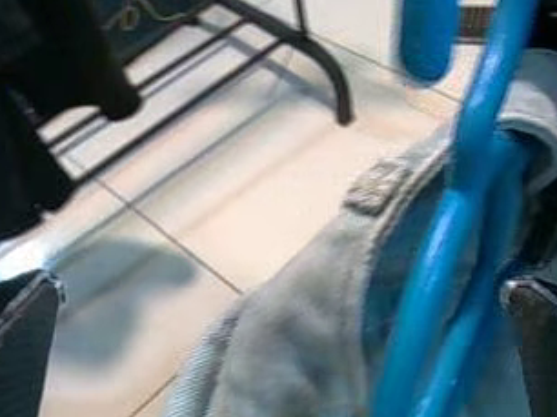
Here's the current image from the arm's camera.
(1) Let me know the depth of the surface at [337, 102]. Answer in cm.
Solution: Somewhere near 121.1 centimetres.
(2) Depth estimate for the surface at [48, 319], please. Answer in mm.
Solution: 103 millimetres from the camera.
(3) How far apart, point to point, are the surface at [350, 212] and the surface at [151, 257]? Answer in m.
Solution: The distance is about 0.945 metres.
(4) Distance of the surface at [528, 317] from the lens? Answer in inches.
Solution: Estimated at 4.1 inches.
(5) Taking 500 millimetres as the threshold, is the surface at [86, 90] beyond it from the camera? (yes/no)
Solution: Yes.
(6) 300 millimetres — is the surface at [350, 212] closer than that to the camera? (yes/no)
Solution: Yes.
